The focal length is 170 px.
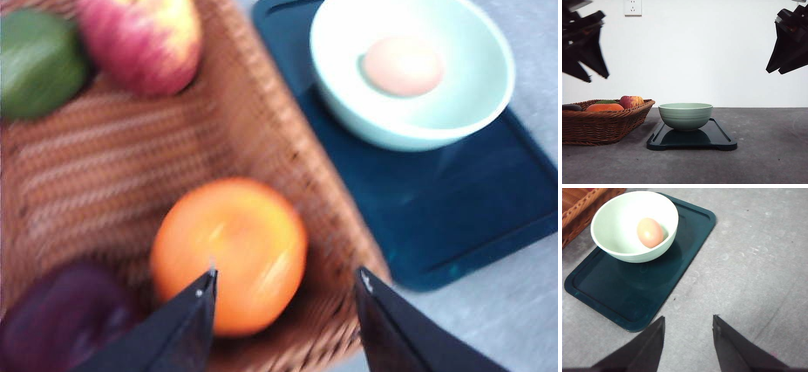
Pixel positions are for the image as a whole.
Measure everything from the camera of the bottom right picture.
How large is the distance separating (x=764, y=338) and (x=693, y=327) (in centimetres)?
10.0

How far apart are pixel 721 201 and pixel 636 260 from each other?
23.2cm

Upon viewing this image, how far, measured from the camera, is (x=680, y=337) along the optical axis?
0.813ft

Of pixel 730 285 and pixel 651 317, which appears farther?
pixel 730 285

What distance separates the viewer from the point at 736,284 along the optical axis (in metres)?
0.28

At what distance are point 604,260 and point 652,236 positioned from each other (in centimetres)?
10.0

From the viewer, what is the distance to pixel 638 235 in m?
0.29

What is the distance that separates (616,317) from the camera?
254mm

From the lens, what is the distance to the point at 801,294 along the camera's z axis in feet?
0.90

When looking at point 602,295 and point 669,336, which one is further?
point 602,295

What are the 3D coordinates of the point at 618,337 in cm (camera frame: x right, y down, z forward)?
(-9.9, 8.3, 24.9)

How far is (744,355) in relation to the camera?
0.07 meters

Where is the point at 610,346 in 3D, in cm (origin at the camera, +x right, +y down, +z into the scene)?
(-10.9, 9.4, 24.4)

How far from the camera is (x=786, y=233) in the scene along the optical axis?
1.081 feet

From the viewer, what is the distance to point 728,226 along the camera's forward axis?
1.116 feet

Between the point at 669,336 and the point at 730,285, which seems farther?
the point at 730,285

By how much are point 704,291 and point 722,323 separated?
16.9 cm
